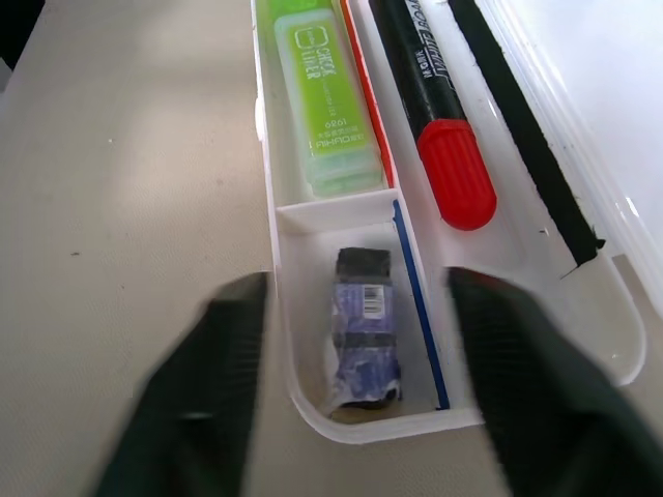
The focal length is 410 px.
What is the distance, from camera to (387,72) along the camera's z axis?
151mm

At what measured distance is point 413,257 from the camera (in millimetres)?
115

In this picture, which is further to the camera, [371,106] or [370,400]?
[371,106]

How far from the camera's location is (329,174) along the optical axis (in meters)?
0.12

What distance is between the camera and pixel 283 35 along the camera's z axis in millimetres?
147

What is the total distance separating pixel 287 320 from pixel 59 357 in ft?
0.24

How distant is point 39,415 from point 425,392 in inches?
4.28

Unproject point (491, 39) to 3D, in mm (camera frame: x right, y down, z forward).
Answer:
(60, -76, 147)

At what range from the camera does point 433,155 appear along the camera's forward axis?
0.12 metres

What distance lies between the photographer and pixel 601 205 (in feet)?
0.38

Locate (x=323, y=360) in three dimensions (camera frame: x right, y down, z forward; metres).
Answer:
(-0.001, 0.030, 0.109)

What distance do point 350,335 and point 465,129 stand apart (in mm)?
71

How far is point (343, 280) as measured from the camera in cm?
11.1

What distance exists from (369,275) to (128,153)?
11.3 centimetres

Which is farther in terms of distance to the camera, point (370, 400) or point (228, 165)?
point (228, 165)

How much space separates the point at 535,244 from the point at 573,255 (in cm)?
1.1

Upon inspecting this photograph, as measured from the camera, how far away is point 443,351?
4.09 inches

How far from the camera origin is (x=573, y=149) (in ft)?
0.41

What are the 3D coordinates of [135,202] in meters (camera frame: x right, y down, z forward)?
(-0.071, -0.017, 0.151)

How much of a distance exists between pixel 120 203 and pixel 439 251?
115 millimetres

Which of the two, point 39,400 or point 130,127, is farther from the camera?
point 130,127
